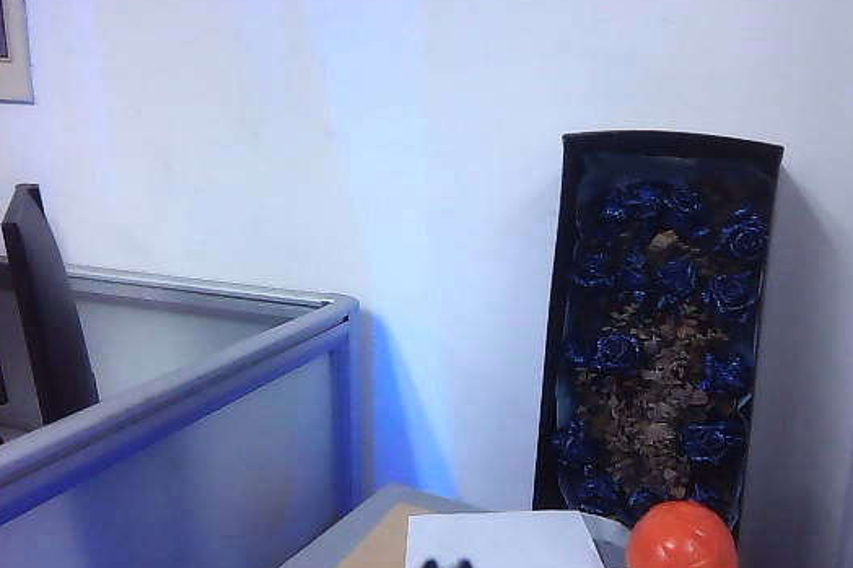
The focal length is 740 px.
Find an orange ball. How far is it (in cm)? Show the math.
Pixel: (684, 557)
Opposite edges: (625, 559), (739, 559)
Apparent size = 739 - 625 = 114 px
Actual size ≈ 7.7 cm
Depth = focal length · actual size / apparent size = 740 · 7.7 / 114 = 50.0 cm
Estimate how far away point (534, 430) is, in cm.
94.7
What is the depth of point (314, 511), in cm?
91.4
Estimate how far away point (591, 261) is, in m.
0.79
